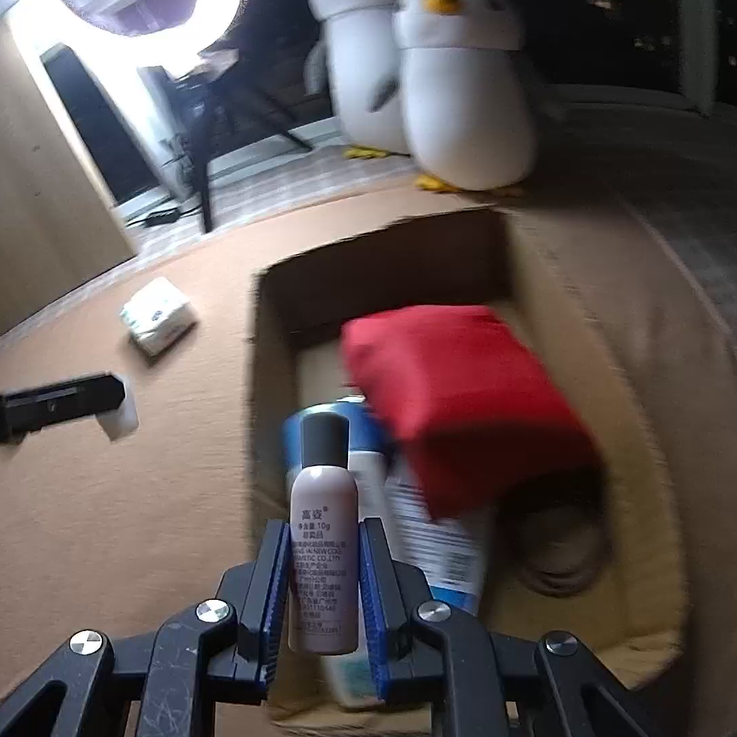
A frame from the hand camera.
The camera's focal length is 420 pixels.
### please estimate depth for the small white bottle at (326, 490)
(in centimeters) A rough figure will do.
approx. 11 cm

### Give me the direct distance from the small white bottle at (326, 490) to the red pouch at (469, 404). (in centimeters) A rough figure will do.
approx. 9 cm

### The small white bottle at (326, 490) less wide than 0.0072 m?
no

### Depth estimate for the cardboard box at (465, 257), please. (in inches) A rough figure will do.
approx. 10 in

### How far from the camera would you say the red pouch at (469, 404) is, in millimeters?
approx. 169 mm

